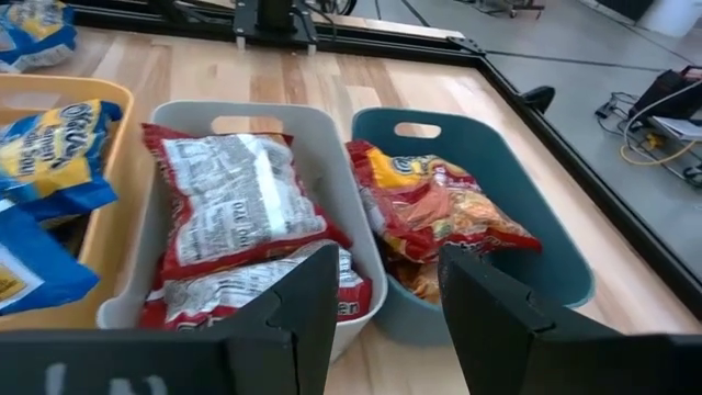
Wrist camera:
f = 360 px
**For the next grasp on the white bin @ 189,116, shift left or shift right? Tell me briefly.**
Left, as far as I can tell.

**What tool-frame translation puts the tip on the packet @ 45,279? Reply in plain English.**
14.8 cm to the left, 3.2 cm down and 3.9 cm forward, relative to the hand.

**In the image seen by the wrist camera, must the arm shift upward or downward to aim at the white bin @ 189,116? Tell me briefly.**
Up from the camera's view.

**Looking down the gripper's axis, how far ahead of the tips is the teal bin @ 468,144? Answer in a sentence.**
That'd be 27.1 cm.

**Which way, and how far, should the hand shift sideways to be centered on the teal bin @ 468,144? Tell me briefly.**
Should be 10.4 cm to the right.

